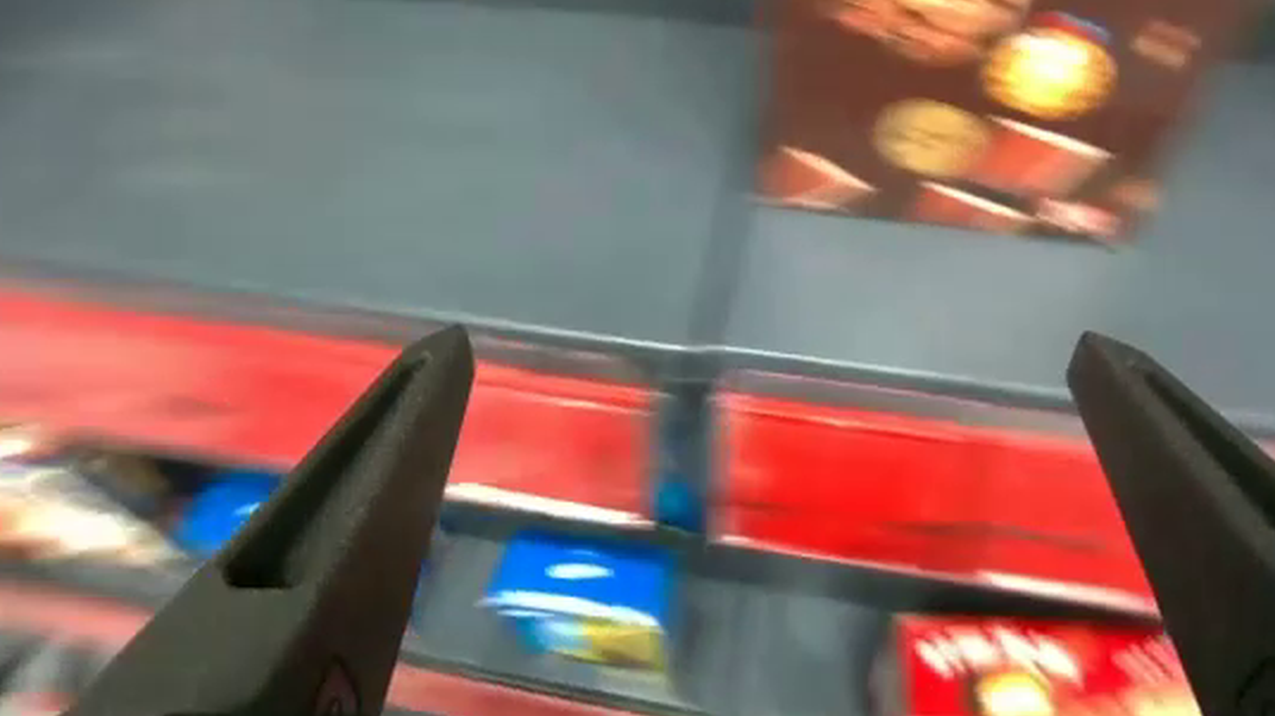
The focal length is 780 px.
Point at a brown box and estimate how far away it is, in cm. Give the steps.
Position in the image: (988, 70)
Edge pixels: (771, 96), (1190, 96)
Size in the image = 1190 − 771 = 419 px
True size ≈ 8.9 cm
Distance from the camera = focal length × true size ÷ size in the image = 780 × 8.9 ÷ 419 = 16.6 cm
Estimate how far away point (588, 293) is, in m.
0.191
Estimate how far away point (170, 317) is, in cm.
20.0
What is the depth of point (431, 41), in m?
0.250
